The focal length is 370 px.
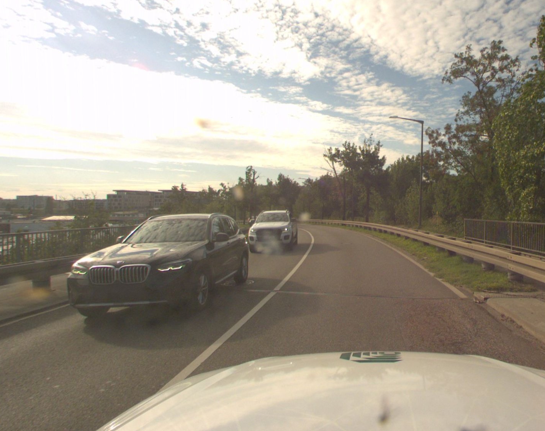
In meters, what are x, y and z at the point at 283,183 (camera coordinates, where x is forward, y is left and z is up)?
(80.48, -2.71, 6.61)

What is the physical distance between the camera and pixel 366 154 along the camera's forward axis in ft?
108

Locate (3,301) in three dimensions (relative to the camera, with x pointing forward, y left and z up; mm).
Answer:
(8092, 4627, -1517)

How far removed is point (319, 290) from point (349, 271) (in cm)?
236

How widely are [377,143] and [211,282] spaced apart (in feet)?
89.7

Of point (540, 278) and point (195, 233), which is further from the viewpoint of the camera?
point (195, 233)

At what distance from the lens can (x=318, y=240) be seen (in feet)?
73.6

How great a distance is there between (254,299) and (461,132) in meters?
13.5

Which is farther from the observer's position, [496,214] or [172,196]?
[172,196]

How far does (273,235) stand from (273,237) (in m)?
0.21

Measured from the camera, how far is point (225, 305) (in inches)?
272

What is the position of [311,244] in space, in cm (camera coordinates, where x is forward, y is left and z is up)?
(1897, -208, -149)

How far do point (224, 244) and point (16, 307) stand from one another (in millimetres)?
3459

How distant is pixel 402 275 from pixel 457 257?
6.17ft

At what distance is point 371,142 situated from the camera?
3339 cm

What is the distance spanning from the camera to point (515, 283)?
5.94 m

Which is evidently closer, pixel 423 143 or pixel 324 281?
pixel 324 281

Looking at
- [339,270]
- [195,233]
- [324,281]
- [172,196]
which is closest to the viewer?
[324,281]

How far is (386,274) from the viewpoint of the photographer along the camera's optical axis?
29.0ft

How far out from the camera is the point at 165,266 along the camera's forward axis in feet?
18.6

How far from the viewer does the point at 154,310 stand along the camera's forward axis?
6.19 meters

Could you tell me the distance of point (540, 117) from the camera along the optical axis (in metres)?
11.1

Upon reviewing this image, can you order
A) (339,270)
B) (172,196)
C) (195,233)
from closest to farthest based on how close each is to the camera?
(195,233)
(339,270)
(172,196)
